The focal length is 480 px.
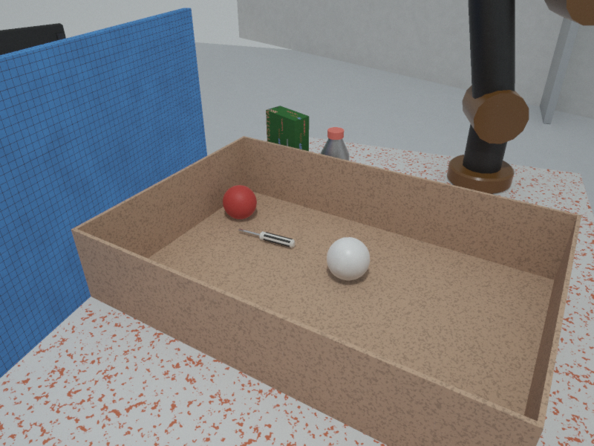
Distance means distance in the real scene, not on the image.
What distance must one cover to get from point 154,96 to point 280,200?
42.9 cm

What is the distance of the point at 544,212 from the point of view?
27.86 inches

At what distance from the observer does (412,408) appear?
0.467m

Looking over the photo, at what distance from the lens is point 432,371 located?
0.595 meters

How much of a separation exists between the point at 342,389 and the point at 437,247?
0.394 metres

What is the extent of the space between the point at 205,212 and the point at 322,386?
46.9 cm

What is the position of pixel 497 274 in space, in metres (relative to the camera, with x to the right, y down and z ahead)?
(0.318, 0.082, 0.759)

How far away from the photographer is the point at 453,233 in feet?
2.628

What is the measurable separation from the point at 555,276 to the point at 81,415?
690 millimetres

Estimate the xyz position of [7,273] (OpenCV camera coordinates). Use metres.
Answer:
(-0.504, 0.087, 0.834)

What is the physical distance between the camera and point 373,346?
0.630m

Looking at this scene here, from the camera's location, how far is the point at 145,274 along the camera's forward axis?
610 millimetres

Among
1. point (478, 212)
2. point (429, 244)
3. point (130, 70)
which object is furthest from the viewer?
point (130, 70)

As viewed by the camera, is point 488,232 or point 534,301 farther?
point 488,232

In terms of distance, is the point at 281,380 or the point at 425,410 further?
the point at 281,380

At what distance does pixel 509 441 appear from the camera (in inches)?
16.57

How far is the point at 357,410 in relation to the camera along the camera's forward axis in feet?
1.683
